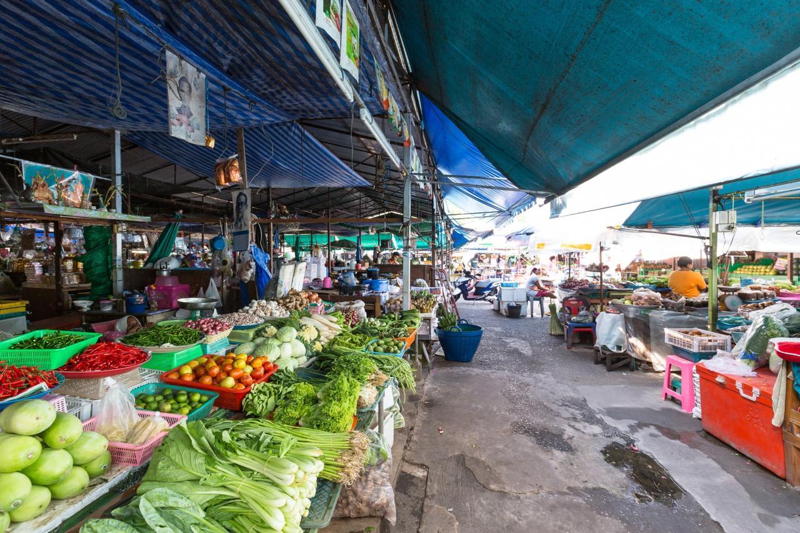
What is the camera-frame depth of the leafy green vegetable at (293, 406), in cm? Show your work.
Edges: (311, 384), (278, 422)
Physical size across the view ≈ 33.9 cm
Apparent size = √((311 − 278)² + (422 − 384)²) = 50 px
Focal length ≈ 340 px
Depth = focal length × physical size ÷ apparent size = 340 × 33.9 ÷ 50 = 230.5 cm
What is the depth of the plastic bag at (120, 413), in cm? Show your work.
Edges: (113, 379), (113, 442)
Physical size across the view ≈ 32.3 cm
Apparent size = 442 − 379 = 63 px
Depth = focal length × physical size ÷ apparent size = 340 × 32.3 ÷ 63 = 174.3 cm
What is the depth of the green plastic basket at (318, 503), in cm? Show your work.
Edges: (332, 482), (310, 532)
Physical size across the view ≈ 27.8 cm
Apparent size = √((332 − 310)² + (532 − 482)²) = 55 px
Depth = focal length × physical size ÷ apparent size = 340 × 27.8 ÷ 55 = 171.9 cm
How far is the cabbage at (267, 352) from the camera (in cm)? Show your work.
Edges: (256, 348), (279, 356)
Physical size across the view ≈ 22.3 cm
Apparent size = √((279 − 256)² + (356 − 348)²) = 24 px
Depth = focal length × physical size ÷ apparent size = 340 × 22.3 ÷ 24 = 315.9 cm
